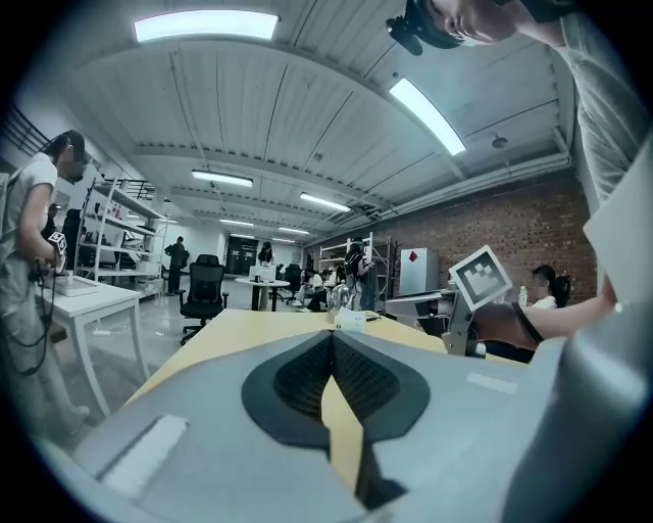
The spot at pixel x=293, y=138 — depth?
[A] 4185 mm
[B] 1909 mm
[B]
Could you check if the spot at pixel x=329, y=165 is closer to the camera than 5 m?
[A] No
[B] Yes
[B]
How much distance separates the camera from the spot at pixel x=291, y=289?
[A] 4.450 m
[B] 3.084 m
[A]
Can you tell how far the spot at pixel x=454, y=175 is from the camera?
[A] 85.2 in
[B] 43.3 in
[A]
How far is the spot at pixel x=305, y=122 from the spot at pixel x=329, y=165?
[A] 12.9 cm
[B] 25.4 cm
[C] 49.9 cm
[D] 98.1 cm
[D]
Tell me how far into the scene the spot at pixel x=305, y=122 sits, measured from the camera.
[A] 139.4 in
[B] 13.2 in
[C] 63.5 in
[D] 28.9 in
[C]
